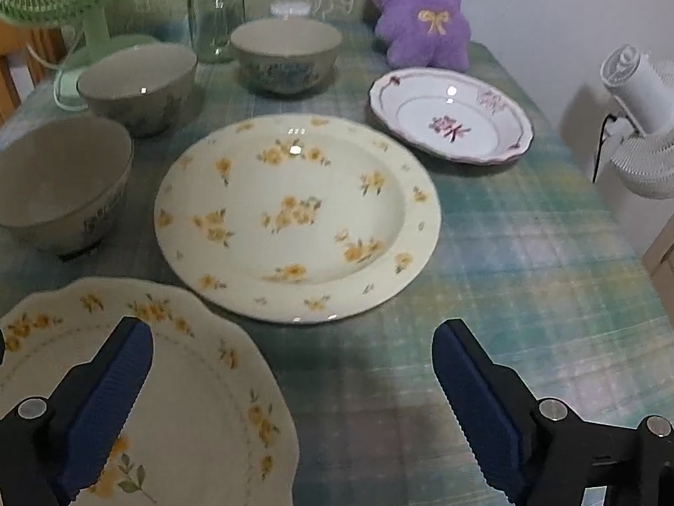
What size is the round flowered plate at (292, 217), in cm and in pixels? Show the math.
Real size ≈ 19.9 cm
Opposite edges: (155, 202), (438, 234)
Apparent size = √((438 − 155)² + (234 − 202)²) = 285 px
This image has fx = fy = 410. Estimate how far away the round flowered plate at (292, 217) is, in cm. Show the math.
Distance = focal length × real size / apparent size = 410 × 19.9 / 285 = 28.6 cm
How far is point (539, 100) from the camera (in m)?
0.703
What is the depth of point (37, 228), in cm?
21.9
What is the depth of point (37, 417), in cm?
6.5
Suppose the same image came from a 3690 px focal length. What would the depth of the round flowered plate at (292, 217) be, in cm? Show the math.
Distance = focal length × real size / apparent size = 3690 × 19.9 / 285 = 257.7 cm
